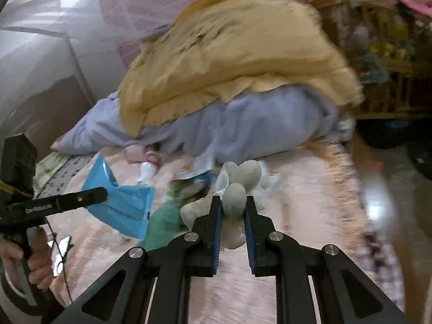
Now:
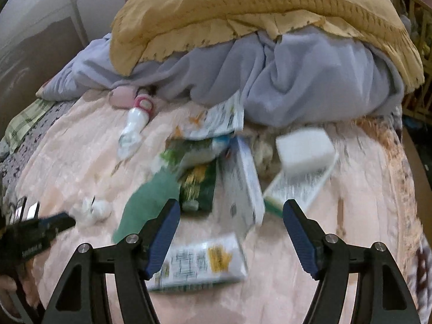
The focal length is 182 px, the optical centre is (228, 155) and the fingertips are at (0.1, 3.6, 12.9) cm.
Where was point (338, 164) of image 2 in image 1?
[284, 181]
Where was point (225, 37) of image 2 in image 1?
[198, 106]
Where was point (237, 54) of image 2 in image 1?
[207, 118]
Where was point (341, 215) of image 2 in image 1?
[286, 216]
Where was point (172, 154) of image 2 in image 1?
[175, 191]
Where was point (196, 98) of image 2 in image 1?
[187, 151]
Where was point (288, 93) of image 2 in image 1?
[237, 141]
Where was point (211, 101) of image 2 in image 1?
[196, 153]
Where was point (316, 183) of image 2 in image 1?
[261, 196]
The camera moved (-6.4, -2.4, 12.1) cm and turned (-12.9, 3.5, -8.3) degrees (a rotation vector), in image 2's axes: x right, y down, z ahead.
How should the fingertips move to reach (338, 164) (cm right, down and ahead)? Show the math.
In image 1: (284, 181)
Lens distortion: too large to triangulate
Depth ≈ 20.4 cm
Right of the camera ≈ 14.2 cm
Down from the camera ≈ 1.2 cm
From the fingertips = (right, down, depth) − fingertips = (14.2, 1.2, 20.4) − (0.1, 3.6, 12.9) = (14.1, -2.4, 7.5) cm
Between the fingers? no
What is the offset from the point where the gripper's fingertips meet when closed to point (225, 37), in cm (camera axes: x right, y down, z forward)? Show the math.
In image 1: (198, 106)
Lens distortion: large, but it has little effect on this depth
Without the rotation = (198, 106) rotated by (12.9, -3.5, 8.3) degrees = (194, 52)
Parallax in x = 194 − 225 = -31 px
Pixels from centre = 194 − 228 = -34 px
Depth = (focal length × move right − pixels from centre × move ahead) ÷ parallax = (182 × (-6.4) − (-34) × 12.1) ÷ (-31) = (-1164.8 − (-411.4)) ÷ (-31) = -753.4 ÷ (-31) = 24.3 cm
Right of the camera ≈ -0.4 cm
Down from the camera ≈ -18.8 cm
From the fingertips = (right, down, depth) − fingertips = (-0.4, -18.8, 24.3) − (0.1, 3.6, 12.9) = (-0.5, -22.4, 11.4) cm
Between the fingers? no
